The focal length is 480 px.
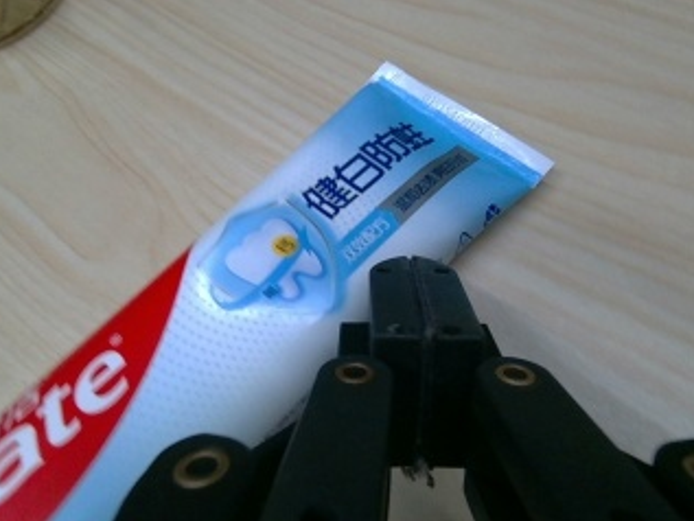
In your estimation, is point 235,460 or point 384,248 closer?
point 235,460

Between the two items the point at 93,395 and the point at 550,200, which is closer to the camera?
the point at 93,395

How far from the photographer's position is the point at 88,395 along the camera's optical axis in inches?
3.48

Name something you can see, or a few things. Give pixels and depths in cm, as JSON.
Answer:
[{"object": "tube", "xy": [259, 292], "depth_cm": 10.0}]

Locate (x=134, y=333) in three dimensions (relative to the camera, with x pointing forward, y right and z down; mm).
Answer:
(95, -42, 14)

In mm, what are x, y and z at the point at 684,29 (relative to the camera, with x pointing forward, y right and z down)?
(148, 108, -74)

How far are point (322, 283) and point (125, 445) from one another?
0.046 meters

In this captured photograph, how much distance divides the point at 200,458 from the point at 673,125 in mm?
148

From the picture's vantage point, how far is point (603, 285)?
11.5 centimetres

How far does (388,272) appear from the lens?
3.51 inches

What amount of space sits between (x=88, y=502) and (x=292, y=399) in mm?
39

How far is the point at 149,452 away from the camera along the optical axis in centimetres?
8.6

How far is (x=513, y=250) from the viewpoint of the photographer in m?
0.123

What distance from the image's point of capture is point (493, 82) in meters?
0.149

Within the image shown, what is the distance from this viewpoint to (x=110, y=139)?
0.160 m

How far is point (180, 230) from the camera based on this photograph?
0.457 feet

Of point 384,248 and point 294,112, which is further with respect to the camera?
point 294,112

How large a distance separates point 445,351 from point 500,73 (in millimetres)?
112
